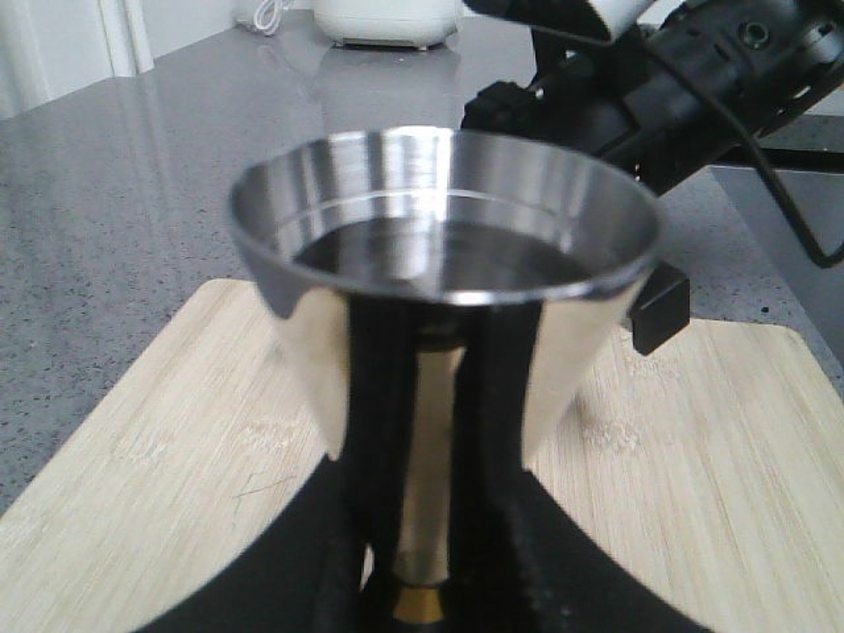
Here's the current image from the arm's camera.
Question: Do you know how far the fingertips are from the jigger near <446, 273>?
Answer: 41 millimeters

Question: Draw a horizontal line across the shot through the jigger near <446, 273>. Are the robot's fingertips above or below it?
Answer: below

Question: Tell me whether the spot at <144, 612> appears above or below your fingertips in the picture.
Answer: below

